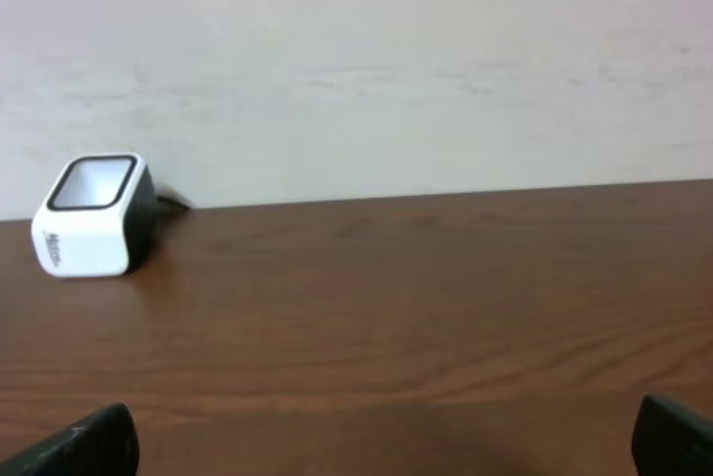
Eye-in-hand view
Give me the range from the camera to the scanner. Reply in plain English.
It's roughly 445 millimeters from the lens.
